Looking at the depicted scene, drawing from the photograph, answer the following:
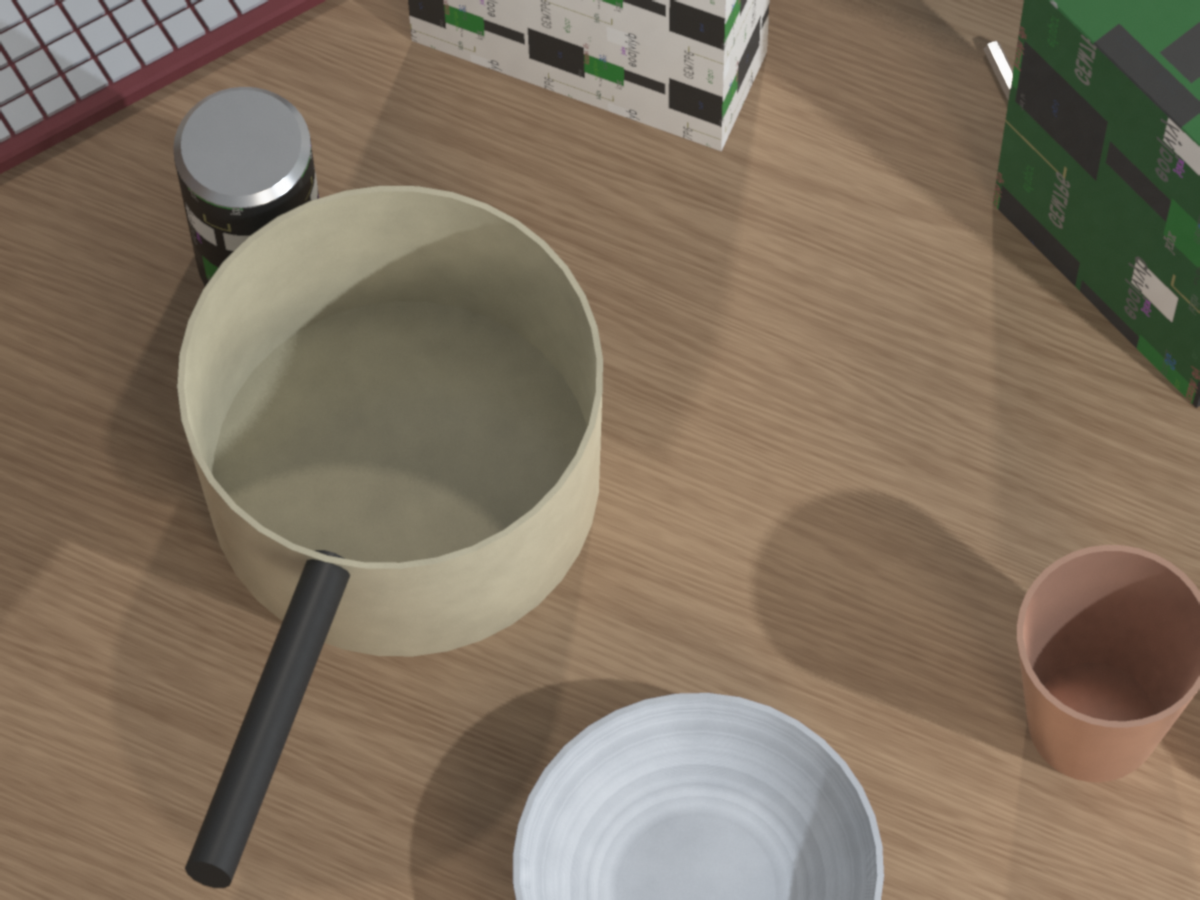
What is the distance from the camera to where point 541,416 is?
2108mm

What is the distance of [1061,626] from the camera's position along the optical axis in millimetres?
2010

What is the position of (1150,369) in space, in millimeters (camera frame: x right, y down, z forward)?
(274, -40, 2119)

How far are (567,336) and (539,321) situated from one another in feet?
0.099

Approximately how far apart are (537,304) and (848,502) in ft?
0.595

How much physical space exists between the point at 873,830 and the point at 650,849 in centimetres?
11.0

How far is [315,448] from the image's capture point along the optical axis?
2102mm

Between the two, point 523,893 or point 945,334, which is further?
point 945,334

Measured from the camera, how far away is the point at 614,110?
2.180m

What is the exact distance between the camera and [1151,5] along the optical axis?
195.1 cm

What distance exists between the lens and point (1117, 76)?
1945 millimetres

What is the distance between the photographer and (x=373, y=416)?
210.9 cm

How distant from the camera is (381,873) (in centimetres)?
201.3

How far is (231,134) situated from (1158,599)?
49.4cm

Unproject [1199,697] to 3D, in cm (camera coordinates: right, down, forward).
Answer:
(28.9, 11.9, 204.6)

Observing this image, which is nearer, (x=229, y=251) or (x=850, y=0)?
(x=229, y=251)
